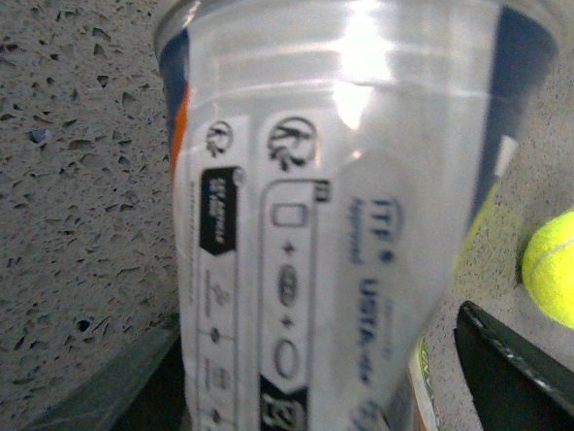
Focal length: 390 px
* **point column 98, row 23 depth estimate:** 8.4 centimetres
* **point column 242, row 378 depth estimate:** 6.4 centimetres
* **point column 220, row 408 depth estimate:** 6.6 centimetres
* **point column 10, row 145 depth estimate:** 7.6 centimetres
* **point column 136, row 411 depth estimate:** 7.1 centimetres
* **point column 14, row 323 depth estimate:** 7.8 centimetres
